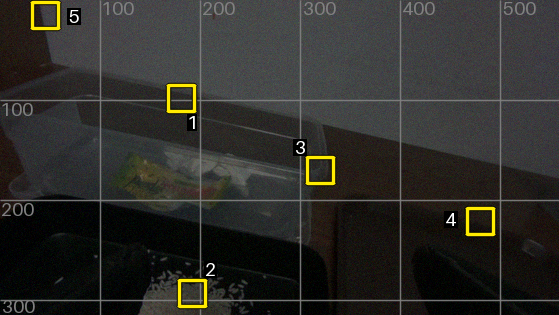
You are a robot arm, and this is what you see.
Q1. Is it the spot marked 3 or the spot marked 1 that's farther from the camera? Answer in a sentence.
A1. Of the spot marked 3 and the spot marked 1, the more distant from the viewpoint is the spot marked 1.

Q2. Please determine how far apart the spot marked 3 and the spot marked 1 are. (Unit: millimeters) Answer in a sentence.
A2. The direct distance between the spot marked 3 and the spot marked 1 works out to 205 mm.

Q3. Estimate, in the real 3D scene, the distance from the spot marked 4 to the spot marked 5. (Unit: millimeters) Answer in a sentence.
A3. The actual distance between the spot marked 4 and the spot marked 5 is close to 881 mm.

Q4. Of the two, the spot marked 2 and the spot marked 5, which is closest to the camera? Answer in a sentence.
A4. Looking at the spot marked 2 and the spot marked 5, what sits nearer the lens is the spot marked 2.

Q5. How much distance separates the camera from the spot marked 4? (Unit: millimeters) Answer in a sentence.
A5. The spot marked 4 lies at roughly 422 mm from the camera.

